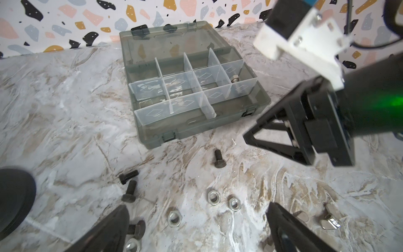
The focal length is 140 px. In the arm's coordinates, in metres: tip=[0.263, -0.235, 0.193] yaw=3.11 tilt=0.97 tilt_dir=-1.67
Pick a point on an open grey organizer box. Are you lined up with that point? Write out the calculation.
Open grey organizer box: pixel (195, 128)
Spot straight below the gripper: (189, 212)
Error right in the picture ≈ 0.009 m
Error up in the picture ≈ 0.141 m
Picture right, in the arm's axes = (cos(yaw), sin(yaw)) = (cos(3.11), sin(3.11)) = (-1.000, 0.032)
Picture up, in the arm's axes = (-sin(yaw), cos(yaw)) = (-0.032, -1.000)
Move = error right · picture right + error up · picture up = 0.009 · (-1.000, 0.032) + 0.141 · (-0.032, -1.000) = (-0.014, -0.141) m
Goal = tip + move = (0.263, -0.235) + (-0.014, -0.141) = (0.249, -0.376) m
Length of the move = √((-0.014)² + (-0.141)²) = 0.142 m
Lined up (within 0.02 m)? 0.142 ≥ 0.02, so no
